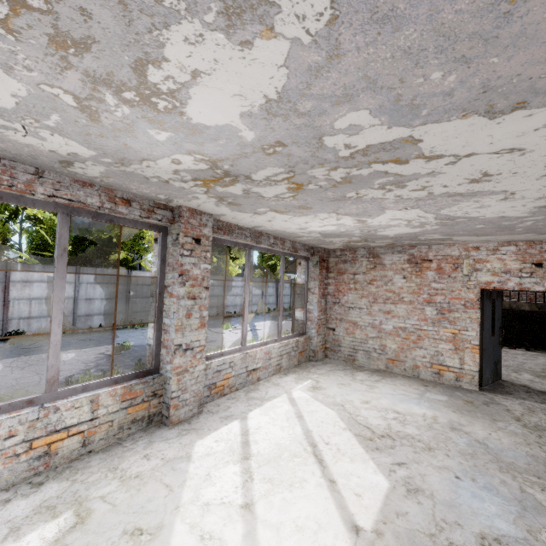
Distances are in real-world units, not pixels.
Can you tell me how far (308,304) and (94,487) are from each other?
5.86 m

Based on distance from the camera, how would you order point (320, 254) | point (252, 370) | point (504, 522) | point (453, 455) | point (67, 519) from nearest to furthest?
point (67, 519) < point (504, 522) < point (453, 455) < point (252, 370) < point (320, 254)

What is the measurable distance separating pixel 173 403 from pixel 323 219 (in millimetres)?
3612

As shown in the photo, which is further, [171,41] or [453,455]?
[453,455]

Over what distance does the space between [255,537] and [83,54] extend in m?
3.50

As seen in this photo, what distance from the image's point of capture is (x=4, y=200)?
2.70 metres

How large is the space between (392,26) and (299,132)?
0.87 m

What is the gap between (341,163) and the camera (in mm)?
2404

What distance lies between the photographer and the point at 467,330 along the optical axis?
6062 mm

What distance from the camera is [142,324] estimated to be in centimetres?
1788

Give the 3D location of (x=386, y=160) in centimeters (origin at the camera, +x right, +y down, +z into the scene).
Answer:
(96, -95, 232)

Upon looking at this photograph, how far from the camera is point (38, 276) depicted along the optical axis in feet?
47.2

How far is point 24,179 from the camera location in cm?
273

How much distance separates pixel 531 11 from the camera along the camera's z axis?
3.41 feet

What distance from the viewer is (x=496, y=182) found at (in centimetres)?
266

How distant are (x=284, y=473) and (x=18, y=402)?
2.91m

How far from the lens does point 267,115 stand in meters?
1.76

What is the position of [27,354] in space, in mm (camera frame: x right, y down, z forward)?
(-9876, 3280, 10992)

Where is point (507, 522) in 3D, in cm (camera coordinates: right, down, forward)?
(218, 232, 254)

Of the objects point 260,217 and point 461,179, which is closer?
point 461,179

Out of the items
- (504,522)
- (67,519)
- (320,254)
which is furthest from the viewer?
(320,254)

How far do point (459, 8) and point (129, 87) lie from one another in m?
1.62

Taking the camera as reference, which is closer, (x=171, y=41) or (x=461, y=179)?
(x=171, y=41)
